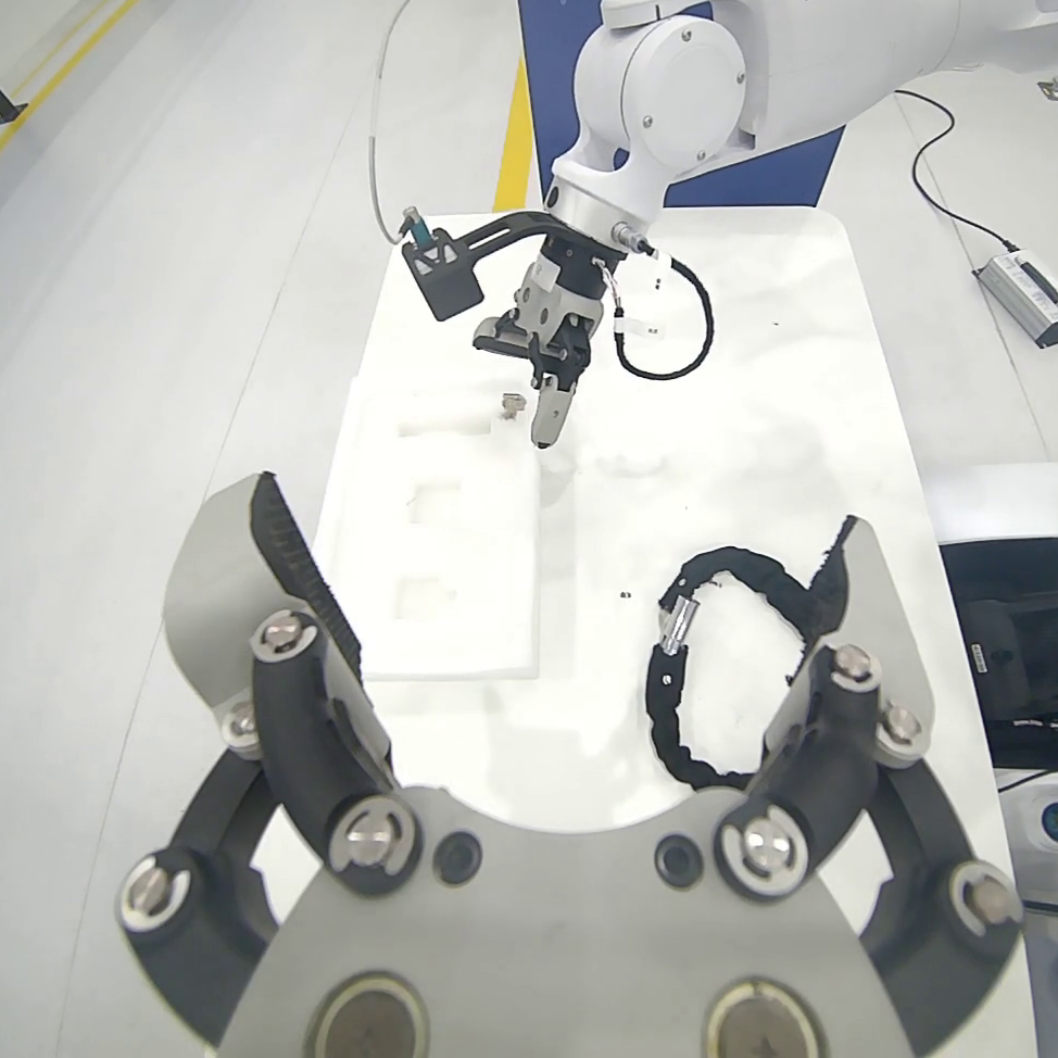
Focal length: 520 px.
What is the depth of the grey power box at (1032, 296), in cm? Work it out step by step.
True size ≈ 14.6 cm
Endpoints: (1013, 315), (1053, 277)
Size in pixels = √((1053 - 1013)² + (315 - 277)²) = 55 px
Distance from the camera = focal length · true size / size in pixels = 520 · 14.6 / 55 = 138.0 cm
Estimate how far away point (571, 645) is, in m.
0.45
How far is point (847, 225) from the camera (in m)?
1.54
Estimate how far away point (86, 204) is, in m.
1.80
